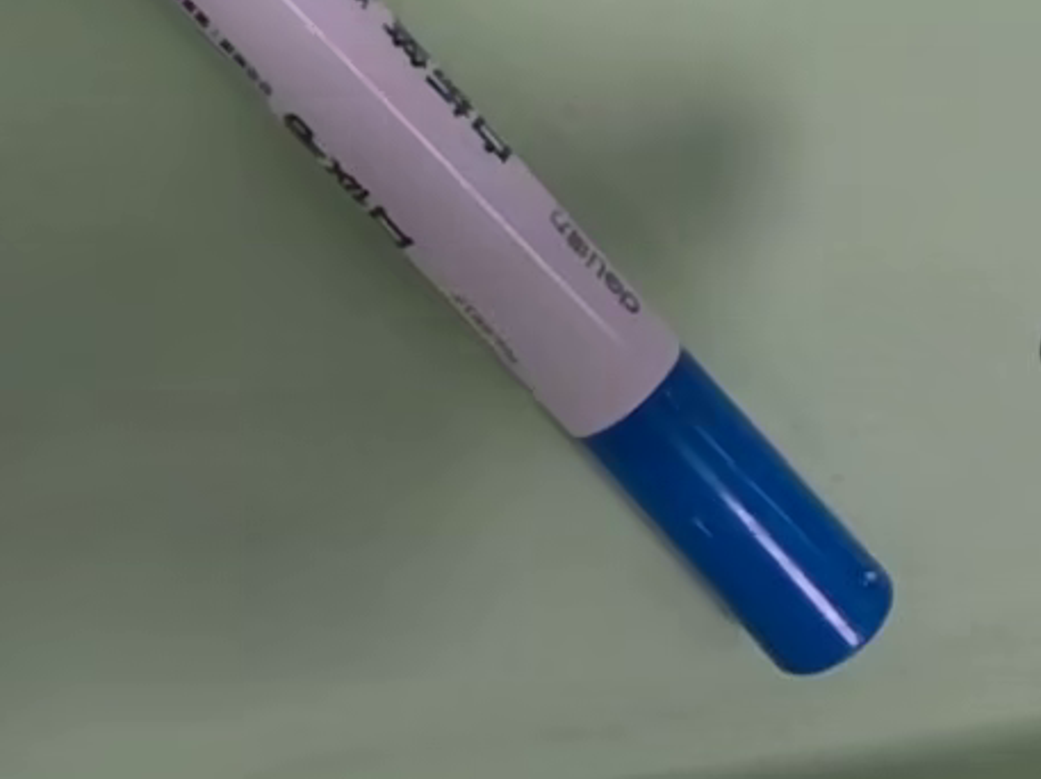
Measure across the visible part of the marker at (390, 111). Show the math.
Actual size ~ 1.5 cm
Opposite edges: (325, 170), (438, 70)
Size in the image = sqrt((438 - 325)**2 + (170 - 70)**2) = 151 px
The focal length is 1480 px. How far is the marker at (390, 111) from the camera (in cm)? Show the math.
Distance = focal length * actual size / size in the image = 1480 * 1.5 / 151 = 14.7 cm
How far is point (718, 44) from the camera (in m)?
0.163
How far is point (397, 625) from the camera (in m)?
0.174
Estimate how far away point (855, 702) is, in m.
0.180
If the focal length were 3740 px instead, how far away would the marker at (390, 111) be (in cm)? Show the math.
Distance = focal length * actual size / size in the image = 3740 * 1.5 / 151 = 37.2 cm
